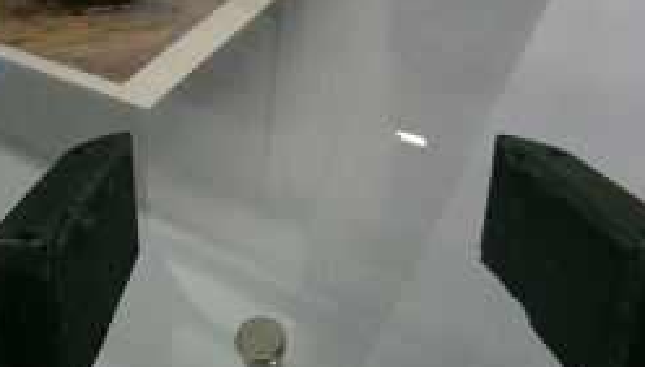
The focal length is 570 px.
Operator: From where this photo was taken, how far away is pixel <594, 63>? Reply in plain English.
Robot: Roughly 199 mm from the viewpoint.
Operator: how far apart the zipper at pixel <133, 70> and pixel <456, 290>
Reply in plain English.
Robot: I can't tell, because I don't see any zipper.
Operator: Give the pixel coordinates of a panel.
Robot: <417, 45>
